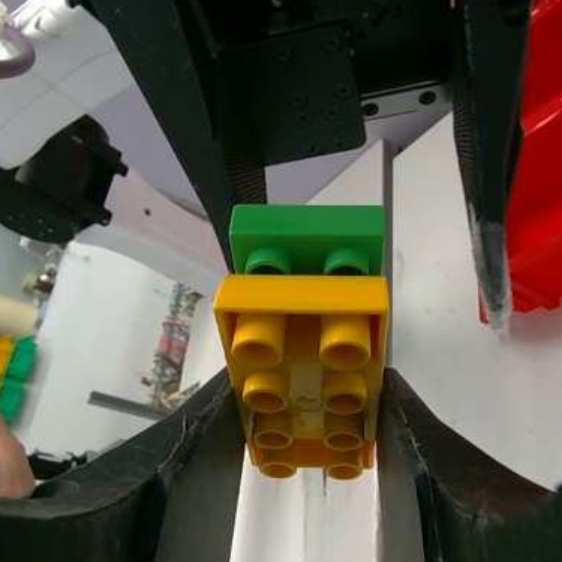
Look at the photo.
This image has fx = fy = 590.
Question: Would the yellow lego at (301, 336) be too wide for fingers opened to 2 cm? Write 1 for yes and 0 for no.
Answer: 1

Question: Imagine sliding the yellow lego at (301, 336) to where the green block at (276, 239) is: how far left/right, up/down and forward/back does it go, by the camera's axes? Give it in centimeters.
Answer: Left: 0.5 cm; up: 1.9 cm; forward: 0.2 cm.

